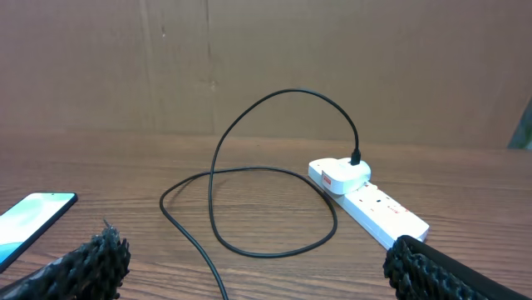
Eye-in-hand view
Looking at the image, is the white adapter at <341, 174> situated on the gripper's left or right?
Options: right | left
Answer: right
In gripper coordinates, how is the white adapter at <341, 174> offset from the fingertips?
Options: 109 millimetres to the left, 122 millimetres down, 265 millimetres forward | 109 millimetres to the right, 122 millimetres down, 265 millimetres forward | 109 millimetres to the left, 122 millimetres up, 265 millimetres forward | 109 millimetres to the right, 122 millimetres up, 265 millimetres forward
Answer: 109 millimetres to the right, 122 millimetres down, 265 millimetres forward
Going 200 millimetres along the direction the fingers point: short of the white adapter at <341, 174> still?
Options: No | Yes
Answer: Yes
